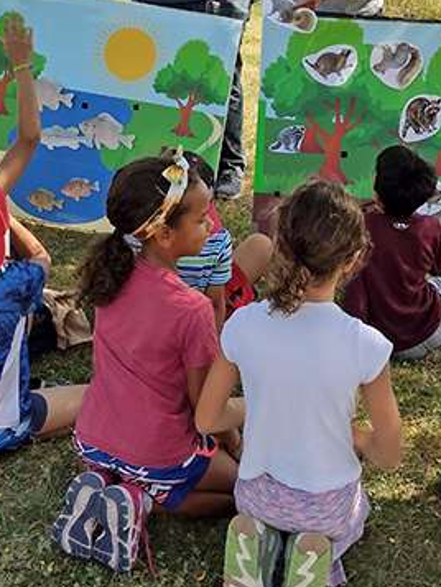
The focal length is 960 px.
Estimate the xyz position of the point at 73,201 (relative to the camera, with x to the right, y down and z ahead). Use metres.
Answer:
(-0.72, -0.46, 4.80)

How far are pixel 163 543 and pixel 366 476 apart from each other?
2.40 ft

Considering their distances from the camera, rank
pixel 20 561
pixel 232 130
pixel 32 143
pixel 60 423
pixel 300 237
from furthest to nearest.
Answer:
pixel 232 130 → pixel 32 143 → pixel 60 423 → pixel 20 561 → pixel 300 237

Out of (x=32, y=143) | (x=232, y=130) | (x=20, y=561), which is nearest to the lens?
(x=20, y=561)

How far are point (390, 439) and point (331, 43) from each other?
7.64 ft

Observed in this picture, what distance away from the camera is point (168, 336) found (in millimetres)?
2708

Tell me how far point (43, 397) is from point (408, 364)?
4.76ft

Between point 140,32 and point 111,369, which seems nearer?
point 111,369

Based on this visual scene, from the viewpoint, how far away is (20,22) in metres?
4.61

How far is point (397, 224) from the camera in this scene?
362 centimetres

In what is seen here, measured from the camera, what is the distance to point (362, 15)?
4.29 metres

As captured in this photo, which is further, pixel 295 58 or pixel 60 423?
pixel 295 58

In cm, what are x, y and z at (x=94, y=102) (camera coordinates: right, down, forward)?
(-60, -91, 461)

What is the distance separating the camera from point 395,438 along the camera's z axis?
2.53 metres

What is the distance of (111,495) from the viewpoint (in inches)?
107

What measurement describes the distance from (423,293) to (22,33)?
7.38 ft

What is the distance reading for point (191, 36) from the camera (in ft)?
14.5

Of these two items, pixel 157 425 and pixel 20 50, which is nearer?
pixel 157 425

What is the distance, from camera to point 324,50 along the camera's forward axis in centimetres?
430

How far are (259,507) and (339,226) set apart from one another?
82cm

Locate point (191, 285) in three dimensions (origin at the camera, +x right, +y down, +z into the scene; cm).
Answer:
(-10, -3, 344)

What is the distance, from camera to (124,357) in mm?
2778

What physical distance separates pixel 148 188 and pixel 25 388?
0.98 meters
